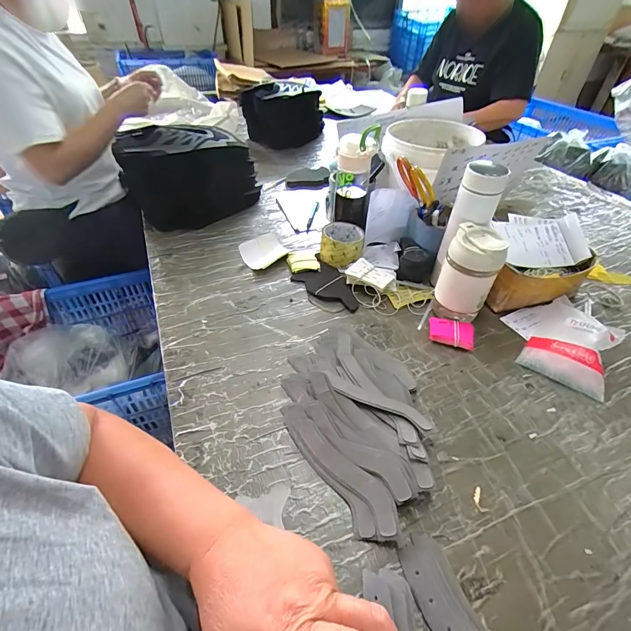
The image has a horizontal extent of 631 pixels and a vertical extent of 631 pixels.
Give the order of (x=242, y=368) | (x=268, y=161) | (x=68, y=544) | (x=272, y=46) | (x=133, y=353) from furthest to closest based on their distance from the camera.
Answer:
1. (x=272, y=46)
2. (x=268, y=161)
3. (x=133, y=353)
4. (x=242, y=368)
5. (x=68, y=544)

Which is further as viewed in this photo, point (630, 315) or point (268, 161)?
point (268, 161)

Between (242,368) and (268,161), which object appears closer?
(242,368)

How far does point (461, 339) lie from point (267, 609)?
18.01 inches

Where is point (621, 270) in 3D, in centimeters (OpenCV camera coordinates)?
(64.1, -9.5, 72.3)

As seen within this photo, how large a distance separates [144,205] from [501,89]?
123.3 cm

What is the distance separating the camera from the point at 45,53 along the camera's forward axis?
0.978 metres

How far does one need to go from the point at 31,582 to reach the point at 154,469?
0.120 metres

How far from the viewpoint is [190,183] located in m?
0.808

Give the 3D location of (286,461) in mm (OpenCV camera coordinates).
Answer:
(-35, 179, 422)

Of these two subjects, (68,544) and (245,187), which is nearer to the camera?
(68,544)

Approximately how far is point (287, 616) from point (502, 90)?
153.6cm

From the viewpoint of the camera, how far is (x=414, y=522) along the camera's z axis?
1.244ft

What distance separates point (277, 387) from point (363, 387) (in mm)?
124

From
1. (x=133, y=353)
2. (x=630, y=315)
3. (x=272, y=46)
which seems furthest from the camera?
(x=272, y=46)

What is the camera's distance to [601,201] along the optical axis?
93.3 cm

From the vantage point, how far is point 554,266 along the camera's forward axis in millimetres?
629

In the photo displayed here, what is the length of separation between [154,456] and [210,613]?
14.1cm

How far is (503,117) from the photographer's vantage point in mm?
1213

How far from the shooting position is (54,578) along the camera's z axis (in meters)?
0.193

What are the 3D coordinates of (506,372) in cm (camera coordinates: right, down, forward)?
(29.3, 8.7, 53.2)

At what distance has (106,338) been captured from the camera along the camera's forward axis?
0.978 m

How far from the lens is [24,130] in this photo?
83.5 cm
